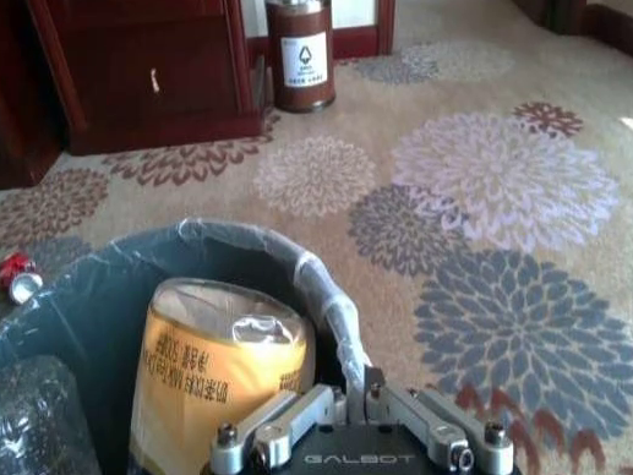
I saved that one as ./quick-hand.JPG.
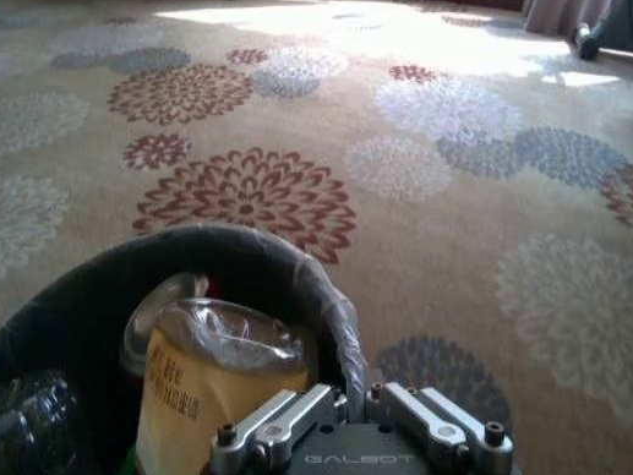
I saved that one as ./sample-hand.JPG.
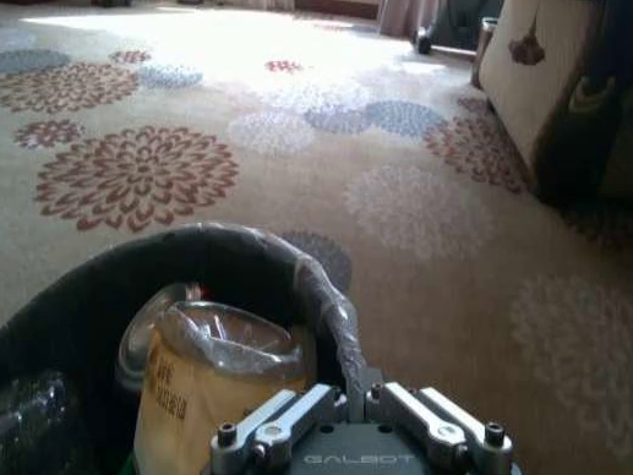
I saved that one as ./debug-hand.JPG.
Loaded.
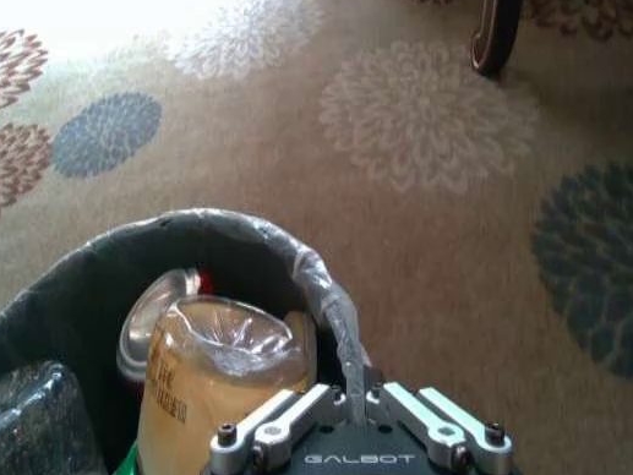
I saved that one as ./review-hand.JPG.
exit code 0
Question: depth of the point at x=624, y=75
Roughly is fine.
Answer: around 82 cm

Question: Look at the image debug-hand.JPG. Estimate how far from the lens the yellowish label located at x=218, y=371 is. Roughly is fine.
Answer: around 16 cm

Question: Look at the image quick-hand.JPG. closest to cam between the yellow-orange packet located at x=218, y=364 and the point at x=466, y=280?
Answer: the yellow-orange packet located at x=218, y=364

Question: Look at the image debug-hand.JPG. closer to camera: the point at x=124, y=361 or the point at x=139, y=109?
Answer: the point at x=124, y=361

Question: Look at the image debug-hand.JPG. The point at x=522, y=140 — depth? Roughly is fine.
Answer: around 136 cm

